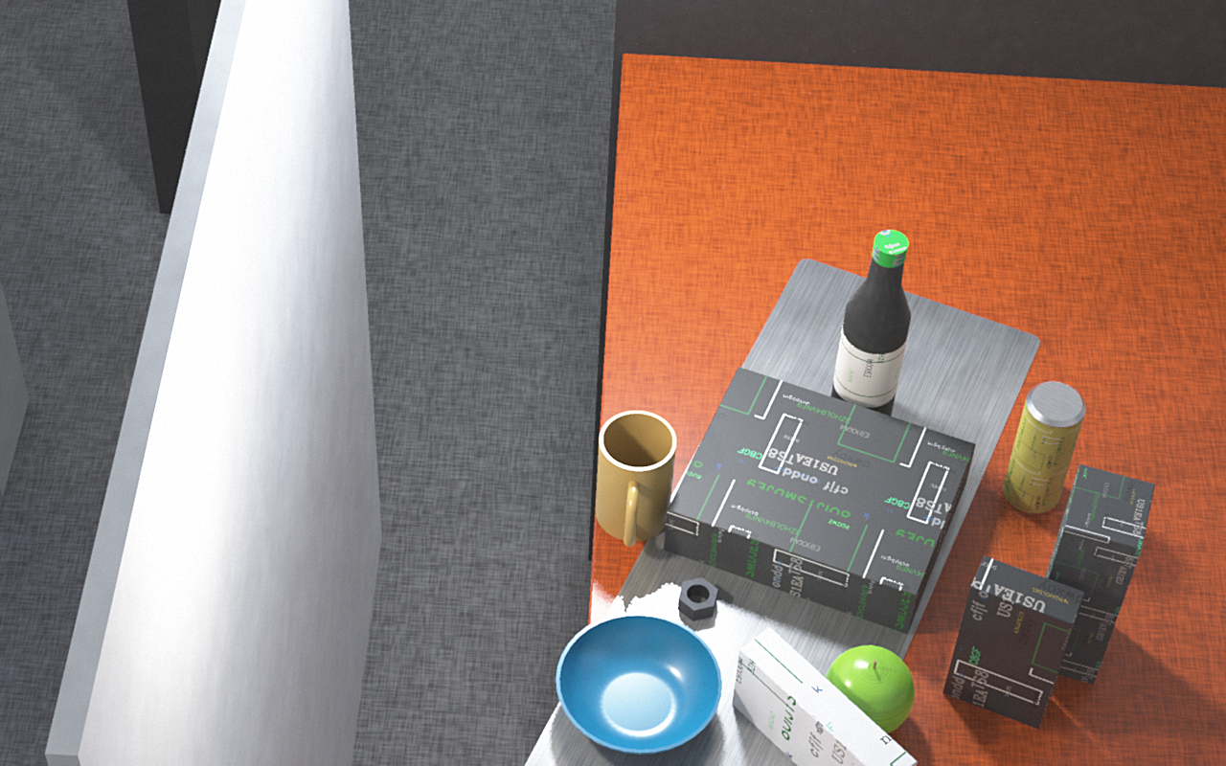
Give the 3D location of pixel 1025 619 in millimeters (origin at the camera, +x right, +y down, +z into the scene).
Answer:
(337, 193, 1895)

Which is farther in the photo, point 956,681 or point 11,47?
point 11,47

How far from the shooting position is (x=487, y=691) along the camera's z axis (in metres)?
3.105

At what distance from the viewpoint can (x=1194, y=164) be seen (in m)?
2.461

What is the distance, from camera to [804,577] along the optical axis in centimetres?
205.1

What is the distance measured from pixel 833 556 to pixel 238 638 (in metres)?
0.522

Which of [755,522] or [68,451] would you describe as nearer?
[755,522]

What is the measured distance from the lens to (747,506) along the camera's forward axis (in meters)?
2.063

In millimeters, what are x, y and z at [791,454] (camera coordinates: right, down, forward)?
(162, 65, 2104)

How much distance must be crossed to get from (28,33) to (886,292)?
2.282 m

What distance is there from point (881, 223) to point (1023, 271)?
153 millimetres

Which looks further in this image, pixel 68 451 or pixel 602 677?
pixel 68 451

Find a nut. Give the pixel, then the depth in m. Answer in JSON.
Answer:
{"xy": [697, 590], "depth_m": 2.065}

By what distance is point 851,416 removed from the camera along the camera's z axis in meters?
2.136

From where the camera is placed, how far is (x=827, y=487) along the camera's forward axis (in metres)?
2.080

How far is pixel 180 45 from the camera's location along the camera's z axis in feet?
11.112

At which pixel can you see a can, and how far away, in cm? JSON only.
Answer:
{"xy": [1044, 447], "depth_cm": 207.0}

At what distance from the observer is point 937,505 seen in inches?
81.58

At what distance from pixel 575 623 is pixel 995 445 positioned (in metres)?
1.101
